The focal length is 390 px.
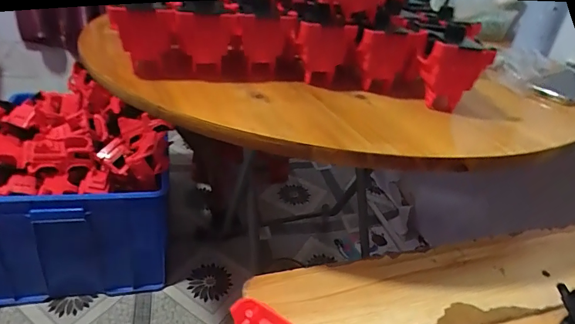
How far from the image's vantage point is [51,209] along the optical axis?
2.903ft

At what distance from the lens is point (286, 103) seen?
0.506 metres

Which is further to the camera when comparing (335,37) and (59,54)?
(59,54)

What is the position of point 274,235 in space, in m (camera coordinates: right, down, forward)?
(-0.044, 0.246, 1.322)

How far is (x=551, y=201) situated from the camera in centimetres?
110.7

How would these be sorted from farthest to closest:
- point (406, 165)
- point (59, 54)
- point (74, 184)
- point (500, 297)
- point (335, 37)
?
point (59, 54) > point (74, 184) > point (335, 37) > point (500, 297) > point (406, 165)

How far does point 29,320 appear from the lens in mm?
999

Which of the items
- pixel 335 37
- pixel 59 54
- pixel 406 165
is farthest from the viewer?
pixel 59 54

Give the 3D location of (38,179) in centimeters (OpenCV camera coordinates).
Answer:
(-62.6, 4.3, 98.6)

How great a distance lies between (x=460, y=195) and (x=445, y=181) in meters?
0.063

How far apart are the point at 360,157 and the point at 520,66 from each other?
0.436 m

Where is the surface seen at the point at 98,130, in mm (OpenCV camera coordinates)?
(-517, -86, 1072)

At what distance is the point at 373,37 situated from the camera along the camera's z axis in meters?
0.546

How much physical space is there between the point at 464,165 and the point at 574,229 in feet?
1.163

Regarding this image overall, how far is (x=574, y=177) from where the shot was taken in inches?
41.84

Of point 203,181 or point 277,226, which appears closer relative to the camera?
point 277,226

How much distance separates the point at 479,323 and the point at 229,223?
2.936 ft

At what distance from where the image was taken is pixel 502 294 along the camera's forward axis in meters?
0.502

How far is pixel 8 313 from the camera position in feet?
3.296

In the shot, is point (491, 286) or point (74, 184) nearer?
point (491, 286)

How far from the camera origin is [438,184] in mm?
1249

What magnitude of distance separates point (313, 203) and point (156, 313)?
30.85 inches

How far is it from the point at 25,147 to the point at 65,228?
25.3cm
